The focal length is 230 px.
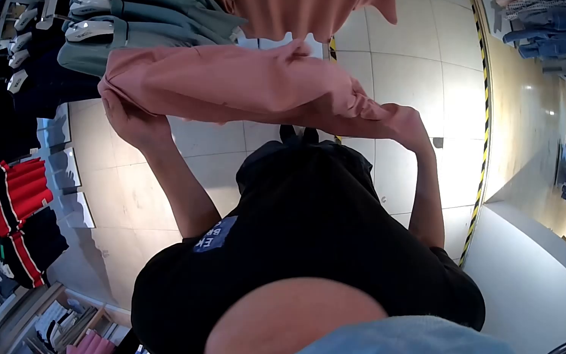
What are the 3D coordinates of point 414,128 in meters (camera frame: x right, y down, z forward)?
(0.281, -0.106, 0.437)

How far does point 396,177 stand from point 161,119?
150.6 cm

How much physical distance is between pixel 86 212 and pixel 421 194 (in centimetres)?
229.9

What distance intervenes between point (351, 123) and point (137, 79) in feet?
1.438

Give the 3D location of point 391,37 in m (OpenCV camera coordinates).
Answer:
(0.692, -0.909, 1.191)

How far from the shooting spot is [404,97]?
1.354m

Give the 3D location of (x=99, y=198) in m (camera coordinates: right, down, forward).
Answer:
(-1.530, 0.162, 1.498)

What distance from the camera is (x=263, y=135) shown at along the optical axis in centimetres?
141.2

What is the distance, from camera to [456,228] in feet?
6.360

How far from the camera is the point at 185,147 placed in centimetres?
142.2

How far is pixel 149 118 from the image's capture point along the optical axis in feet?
0.987

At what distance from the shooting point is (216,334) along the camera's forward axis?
0.166m

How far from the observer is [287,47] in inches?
13.28

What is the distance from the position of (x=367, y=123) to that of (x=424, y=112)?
3.869 ft

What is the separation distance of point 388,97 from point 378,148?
1.208 feet

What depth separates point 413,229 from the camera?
45.1cm

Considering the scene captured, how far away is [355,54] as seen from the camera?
1.319 m
